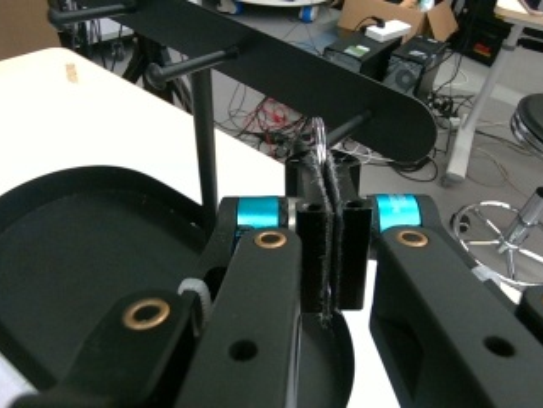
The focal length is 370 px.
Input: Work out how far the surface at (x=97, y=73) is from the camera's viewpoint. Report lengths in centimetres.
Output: 50.3 cm.
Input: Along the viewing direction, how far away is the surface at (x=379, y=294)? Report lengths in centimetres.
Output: 7.6 cm.
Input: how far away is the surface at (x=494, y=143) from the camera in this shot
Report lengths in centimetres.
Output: 158.9 cm.
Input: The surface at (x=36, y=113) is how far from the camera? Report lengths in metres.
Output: 0.429 m.
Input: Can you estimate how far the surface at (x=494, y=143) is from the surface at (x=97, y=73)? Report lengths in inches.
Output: 64.7 in.
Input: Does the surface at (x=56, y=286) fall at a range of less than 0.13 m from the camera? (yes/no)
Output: No.
